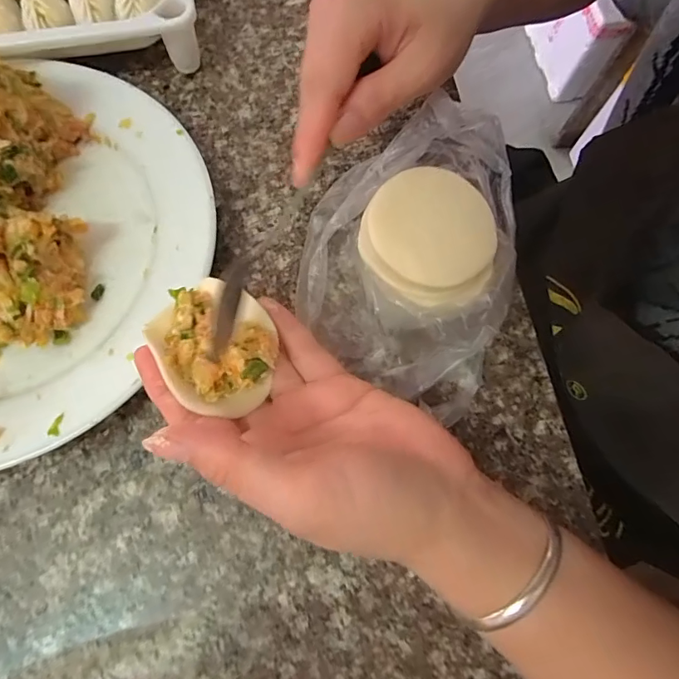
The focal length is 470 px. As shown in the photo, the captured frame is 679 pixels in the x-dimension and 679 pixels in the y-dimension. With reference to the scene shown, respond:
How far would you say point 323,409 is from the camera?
21.1 centimetres

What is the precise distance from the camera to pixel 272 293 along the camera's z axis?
10.95 inches

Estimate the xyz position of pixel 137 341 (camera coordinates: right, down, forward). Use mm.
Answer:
(-106, 0, 244)

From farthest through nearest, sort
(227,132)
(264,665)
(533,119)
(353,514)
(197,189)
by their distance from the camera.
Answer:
1. (533,119)
2. (227,132)
3. (197,189)
4. (264,665)
5. (353,514)

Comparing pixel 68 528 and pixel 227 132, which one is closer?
pixel 68 528

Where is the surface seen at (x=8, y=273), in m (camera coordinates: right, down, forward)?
(-0.163, -0.033, 0.228)

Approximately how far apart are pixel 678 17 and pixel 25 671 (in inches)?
18.05

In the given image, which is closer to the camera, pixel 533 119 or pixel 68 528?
pixel 68 528

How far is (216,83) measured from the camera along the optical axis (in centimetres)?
31.7

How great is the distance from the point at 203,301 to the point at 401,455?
0.369 feet

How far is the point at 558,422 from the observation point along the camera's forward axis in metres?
0.26

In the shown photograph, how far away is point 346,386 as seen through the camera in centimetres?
21.6

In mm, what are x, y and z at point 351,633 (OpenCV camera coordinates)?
(6, 140, 233)

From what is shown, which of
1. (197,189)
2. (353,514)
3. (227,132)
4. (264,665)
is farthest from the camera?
(227,132)

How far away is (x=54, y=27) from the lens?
0.27 meters

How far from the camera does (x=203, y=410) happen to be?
20.1cm

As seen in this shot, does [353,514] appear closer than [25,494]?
Yes

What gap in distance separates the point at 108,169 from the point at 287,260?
0.12 metres

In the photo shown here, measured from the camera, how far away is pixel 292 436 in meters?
0.21

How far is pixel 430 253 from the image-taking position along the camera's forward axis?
233 mm

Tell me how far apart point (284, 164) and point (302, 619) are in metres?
0.26

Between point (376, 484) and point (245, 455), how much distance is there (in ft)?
0.15

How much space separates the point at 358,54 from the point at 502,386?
0.19 m
